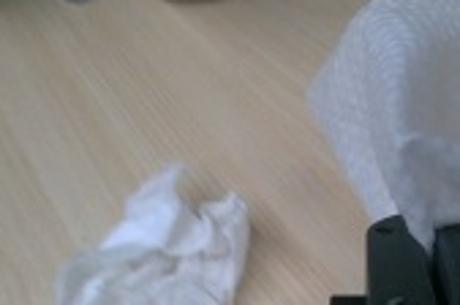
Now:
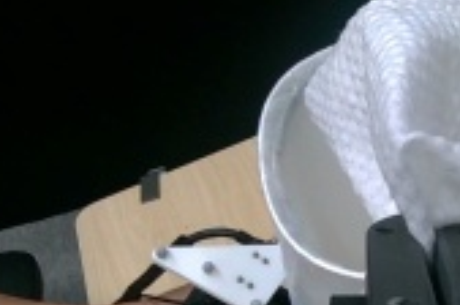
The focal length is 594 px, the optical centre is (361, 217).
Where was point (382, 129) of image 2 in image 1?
moved
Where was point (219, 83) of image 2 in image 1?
out of view
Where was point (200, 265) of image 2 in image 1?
out of view
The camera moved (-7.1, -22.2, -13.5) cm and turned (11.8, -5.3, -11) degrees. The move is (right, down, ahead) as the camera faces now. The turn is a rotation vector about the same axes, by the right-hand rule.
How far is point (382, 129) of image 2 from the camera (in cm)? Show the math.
In image 1: it moved, so can't triangulate
Depth by eye ≈ 12.1 cm
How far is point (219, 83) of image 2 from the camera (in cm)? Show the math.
In image 1: out of view, so can't triangulate
Depth by eye ≈ 132.1 cm
